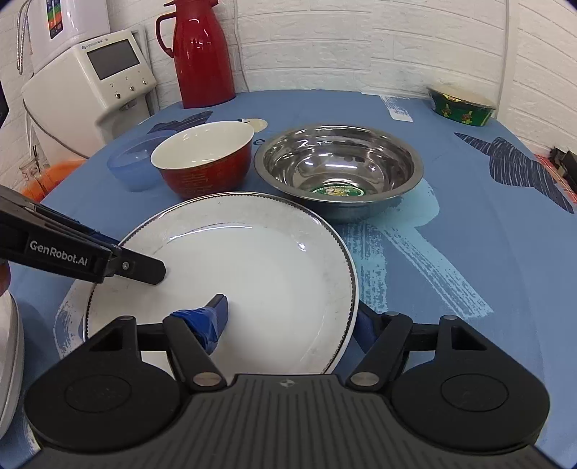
Question: depth of the plate near x=260, y=274
I need it in centimeters. No need to be exact.
Answer: 16 cm.

Question: So how far away from us is the green dish near x=462, y=103 in this picture? I need it in centimeters. No need to be exact.
Answer: 39 cm.

Question: Identify the one closer to the camera: the surface at x=414, y=167 or the white appliance near x=90, y=83.
Answer: The surface at x=414, y=167.

Question: Distance of the red thermos near x=202, y=54 from the lens? I need it in centimeters. No need to be exact.
Answer: 49 cm.

